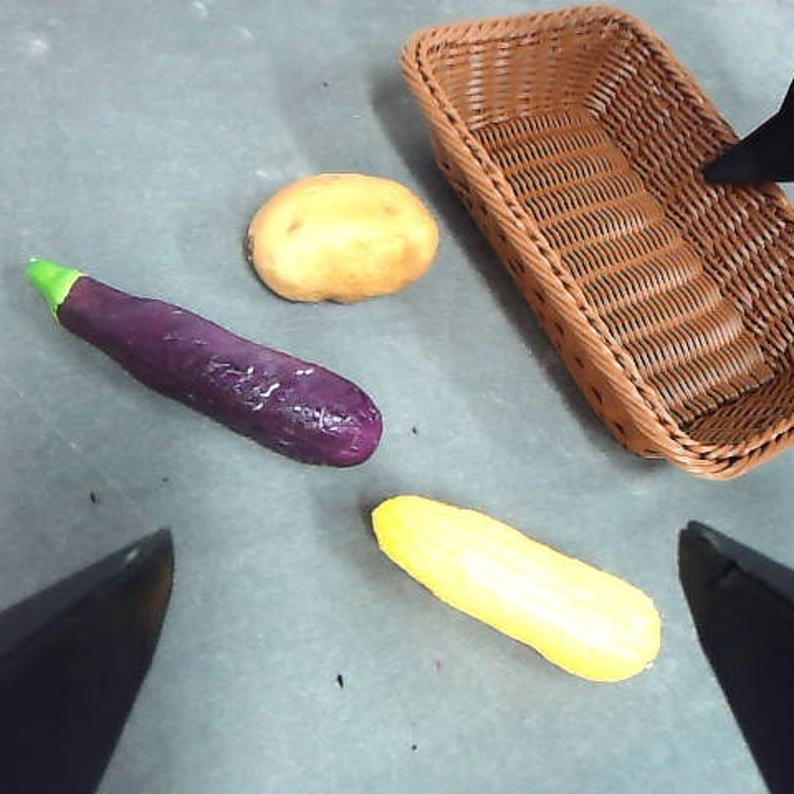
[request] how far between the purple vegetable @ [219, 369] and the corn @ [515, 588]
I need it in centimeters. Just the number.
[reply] 15.2
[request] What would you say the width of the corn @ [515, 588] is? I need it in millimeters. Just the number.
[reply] 40
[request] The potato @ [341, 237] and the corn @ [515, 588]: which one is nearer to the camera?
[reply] corn
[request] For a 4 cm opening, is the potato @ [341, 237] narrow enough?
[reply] No.
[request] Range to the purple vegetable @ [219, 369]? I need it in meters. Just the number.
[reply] 0.315
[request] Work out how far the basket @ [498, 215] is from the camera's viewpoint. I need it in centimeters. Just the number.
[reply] 38.3
